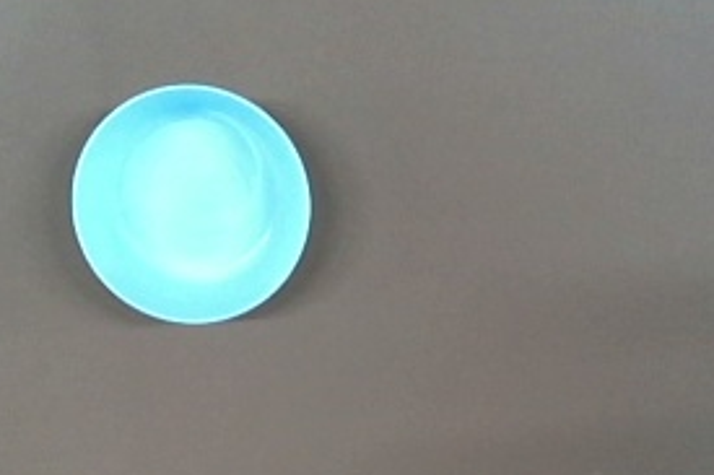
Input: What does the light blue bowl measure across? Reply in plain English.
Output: Probably around 122 mm.
